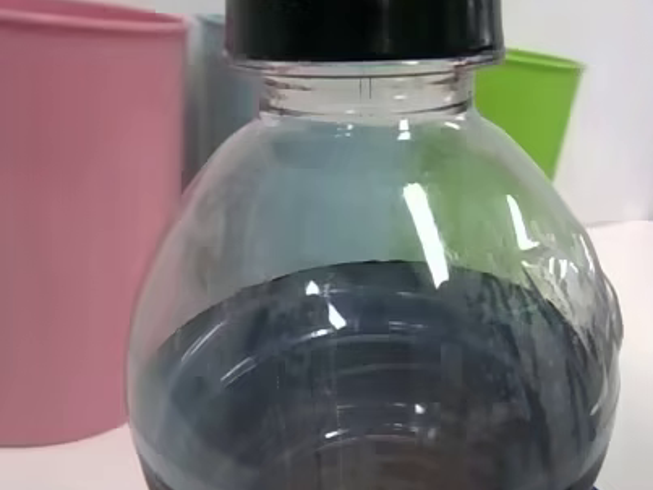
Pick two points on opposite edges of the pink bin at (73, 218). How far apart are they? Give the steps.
Physical size ≈ 26.2 cm
Opposite edges: (93, 4), (93, 435)
Apparent size = 435 - 4 = 431 px
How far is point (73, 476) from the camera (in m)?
0.329
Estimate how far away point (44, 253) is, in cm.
30.3
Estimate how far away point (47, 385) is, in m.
0.332
